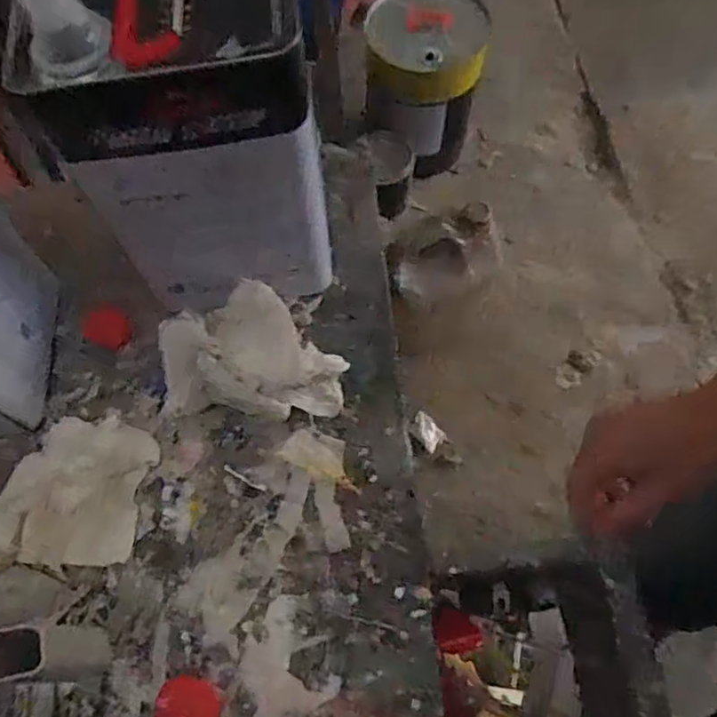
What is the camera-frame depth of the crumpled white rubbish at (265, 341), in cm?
53.0
